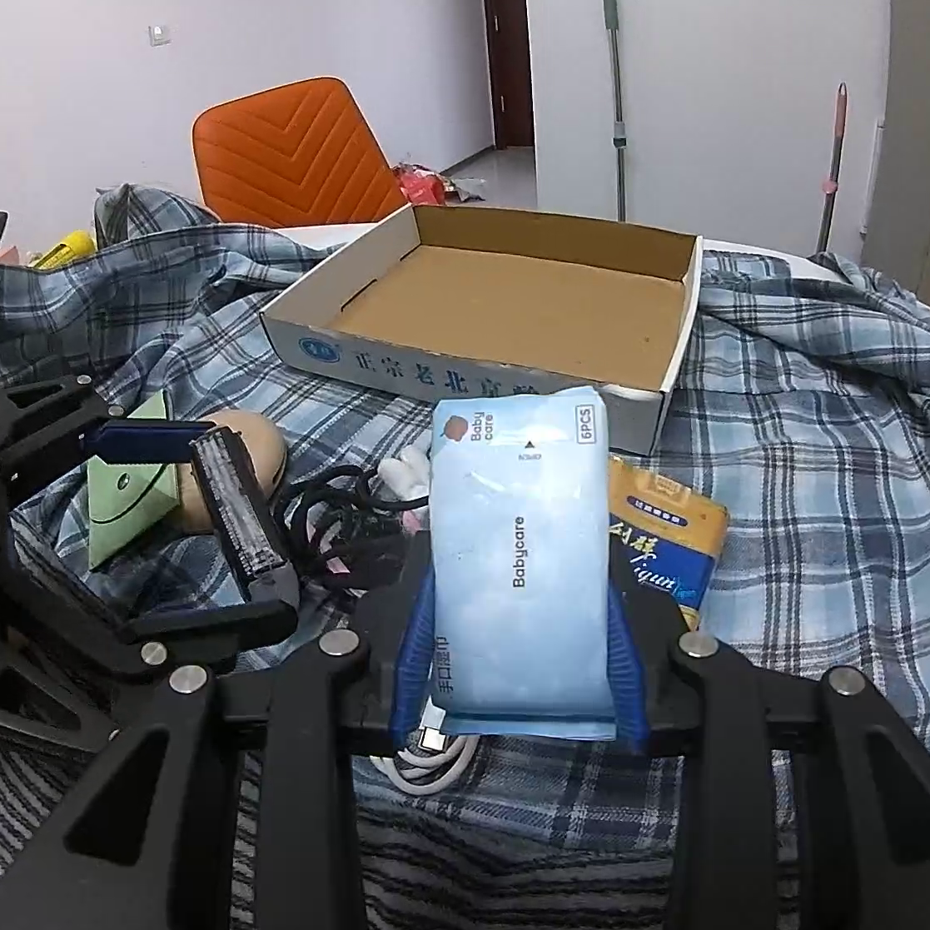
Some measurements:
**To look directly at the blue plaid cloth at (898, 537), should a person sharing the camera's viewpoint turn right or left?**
right

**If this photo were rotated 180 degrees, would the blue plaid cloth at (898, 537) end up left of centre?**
yes

